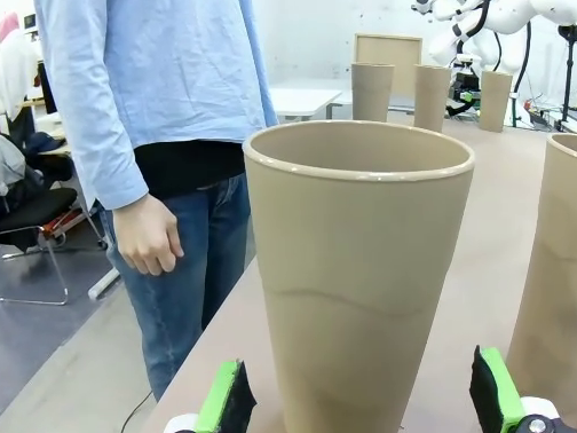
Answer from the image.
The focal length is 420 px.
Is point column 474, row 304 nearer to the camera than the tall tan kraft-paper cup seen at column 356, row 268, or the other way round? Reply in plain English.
The tall tan kraft-paper cup seen at column 356, row 268, it seems.
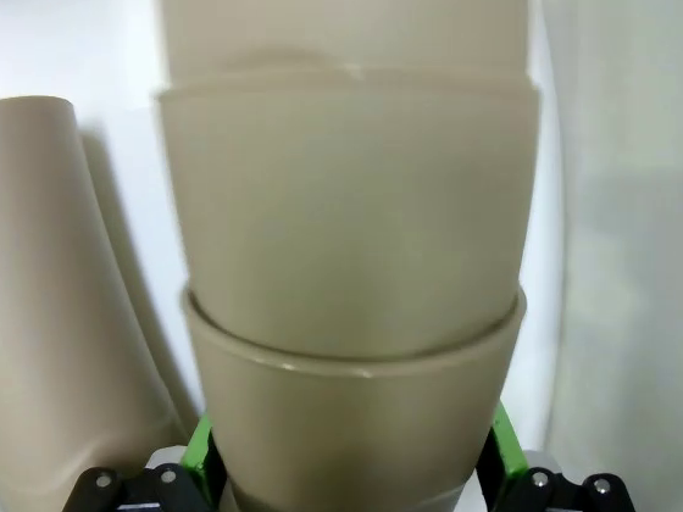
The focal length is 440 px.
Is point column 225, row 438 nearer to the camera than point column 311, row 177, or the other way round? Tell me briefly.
Point column 311, row 177, it seems.
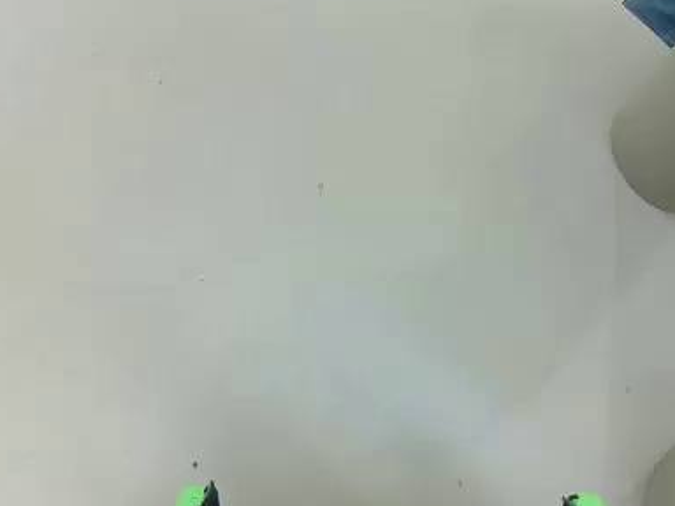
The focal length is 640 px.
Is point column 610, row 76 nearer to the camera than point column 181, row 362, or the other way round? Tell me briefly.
Point column 181, row 362, it seems.
